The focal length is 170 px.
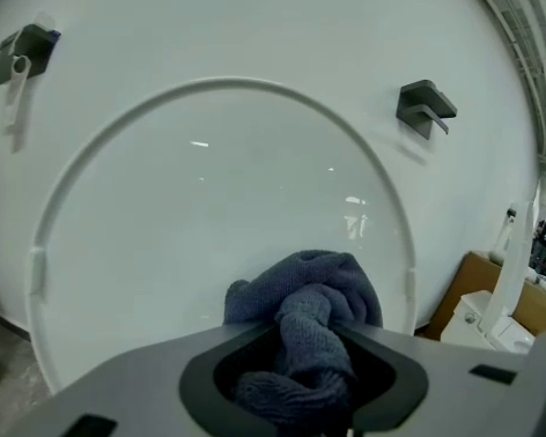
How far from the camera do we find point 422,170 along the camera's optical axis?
1.444 feet

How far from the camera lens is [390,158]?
412mm

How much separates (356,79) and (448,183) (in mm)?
531

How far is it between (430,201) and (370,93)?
0.434m

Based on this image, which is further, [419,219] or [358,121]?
[419,219]

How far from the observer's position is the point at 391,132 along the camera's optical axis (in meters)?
0.391

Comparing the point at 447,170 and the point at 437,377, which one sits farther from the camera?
the point at 447,170

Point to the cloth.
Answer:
(307, 308)

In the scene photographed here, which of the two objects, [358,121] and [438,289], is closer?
[358,121]

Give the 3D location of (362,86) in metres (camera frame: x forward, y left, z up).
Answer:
(0.348, -0.208, 0.338)

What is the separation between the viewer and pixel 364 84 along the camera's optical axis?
1.140ft

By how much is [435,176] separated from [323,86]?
0.494 meters

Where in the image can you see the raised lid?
(163, 210)

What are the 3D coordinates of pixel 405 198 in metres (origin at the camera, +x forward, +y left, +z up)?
(0.456, -0.412, 0.074)

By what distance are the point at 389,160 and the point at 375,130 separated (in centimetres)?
9.4

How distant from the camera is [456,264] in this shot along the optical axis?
25.38 inches

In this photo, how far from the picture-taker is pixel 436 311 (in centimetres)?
73.5

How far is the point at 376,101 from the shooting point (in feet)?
1.189

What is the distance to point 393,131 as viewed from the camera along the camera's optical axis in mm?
391
